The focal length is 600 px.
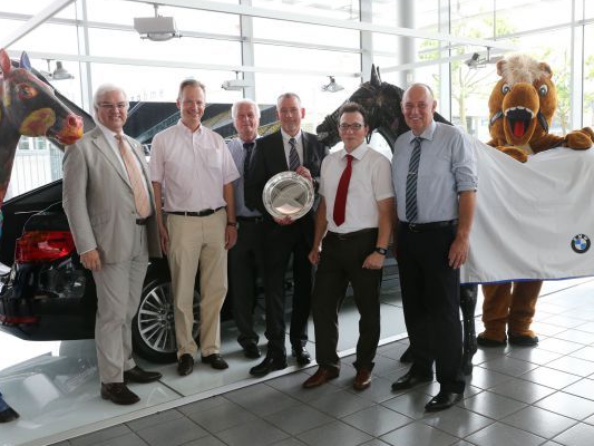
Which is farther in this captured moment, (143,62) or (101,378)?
(143,62)

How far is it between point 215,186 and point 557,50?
7.00m

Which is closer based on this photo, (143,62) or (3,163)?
(3,163)

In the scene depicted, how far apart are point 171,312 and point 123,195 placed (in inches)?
37.9

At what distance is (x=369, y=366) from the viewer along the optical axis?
3356 millimetres

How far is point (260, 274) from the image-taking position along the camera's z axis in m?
3.84

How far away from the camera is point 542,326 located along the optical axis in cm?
444

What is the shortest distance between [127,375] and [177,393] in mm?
372

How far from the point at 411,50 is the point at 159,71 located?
357cm

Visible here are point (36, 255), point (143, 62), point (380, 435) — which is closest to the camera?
point (380, 435)

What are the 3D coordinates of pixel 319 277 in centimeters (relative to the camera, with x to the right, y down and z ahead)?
(12, 30, 334)

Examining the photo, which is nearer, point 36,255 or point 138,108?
point 36,255

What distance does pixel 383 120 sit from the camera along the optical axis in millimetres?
3527

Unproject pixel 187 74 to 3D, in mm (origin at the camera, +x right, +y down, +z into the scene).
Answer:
(-1691, -2305, 9345)

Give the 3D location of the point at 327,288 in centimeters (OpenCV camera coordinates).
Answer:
(17, 36, 332)

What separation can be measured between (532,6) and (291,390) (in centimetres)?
788

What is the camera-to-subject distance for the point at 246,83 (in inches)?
304

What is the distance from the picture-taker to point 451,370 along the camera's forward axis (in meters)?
3.06

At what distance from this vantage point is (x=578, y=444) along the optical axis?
263cm

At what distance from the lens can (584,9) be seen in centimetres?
826

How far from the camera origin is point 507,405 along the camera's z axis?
3078 mm

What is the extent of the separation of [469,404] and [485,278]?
0.72 meters

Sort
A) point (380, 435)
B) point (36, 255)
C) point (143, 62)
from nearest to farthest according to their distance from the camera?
point (380, 435)
point (36, 255)
point (143, 62)
